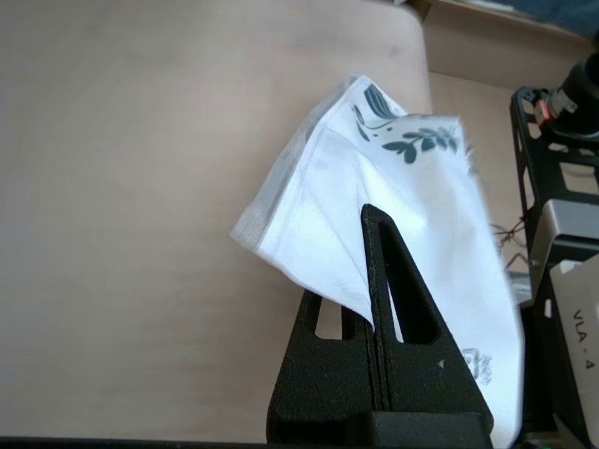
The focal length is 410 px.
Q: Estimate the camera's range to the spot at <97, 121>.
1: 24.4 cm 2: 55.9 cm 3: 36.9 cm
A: 1
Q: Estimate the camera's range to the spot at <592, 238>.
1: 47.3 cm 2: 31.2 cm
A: 1
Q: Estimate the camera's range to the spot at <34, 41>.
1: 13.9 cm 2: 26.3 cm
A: 2
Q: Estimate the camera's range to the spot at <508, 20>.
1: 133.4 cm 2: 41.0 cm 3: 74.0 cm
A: 1
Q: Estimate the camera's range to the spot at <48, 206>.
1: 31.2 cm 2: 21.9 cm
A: 2
